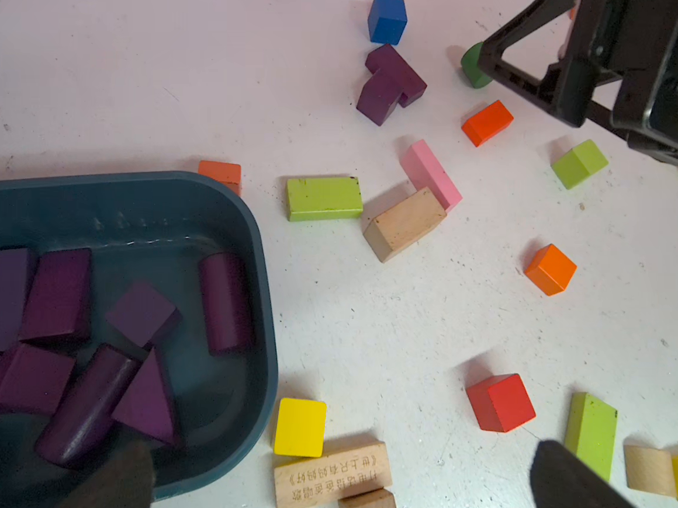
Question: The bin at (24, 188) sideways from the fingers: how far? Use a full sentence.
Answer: The sideways correction needed to align the end effector with the bin at (24, 188) is 175 mm left.

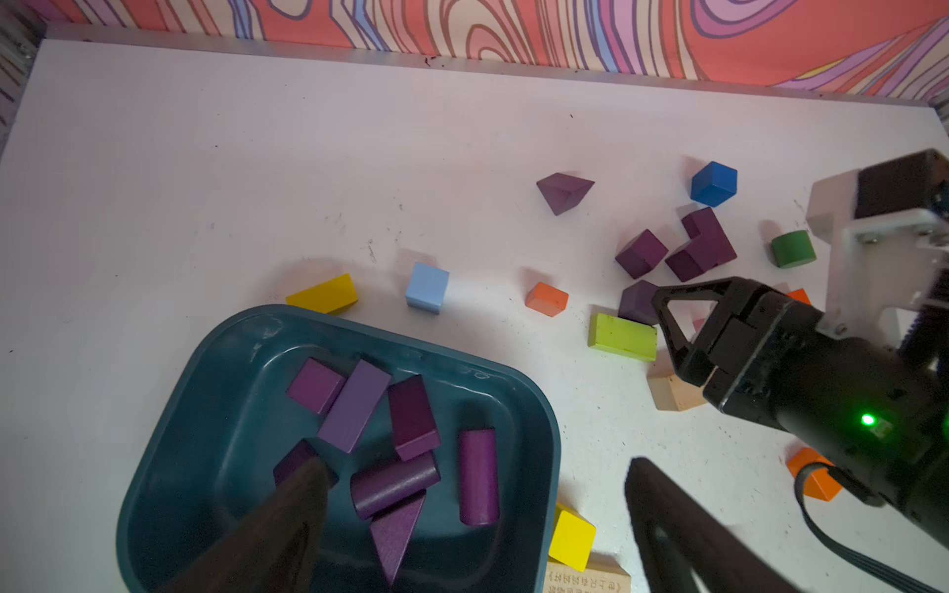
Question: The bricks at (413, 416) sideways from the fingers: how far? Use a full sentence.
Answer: The sideways correction needed to align the end effector with the bricks at (413, 416) is 45 mm left.

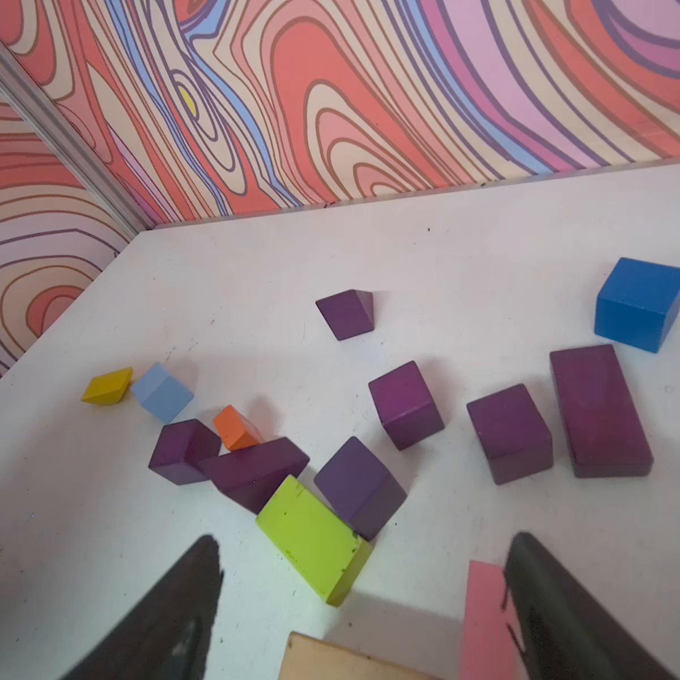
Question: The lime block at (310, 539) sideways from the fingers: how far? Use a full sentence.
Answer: The sideways correction needed to align the end effector with the lime block at (310, 539) is 27 mm left.

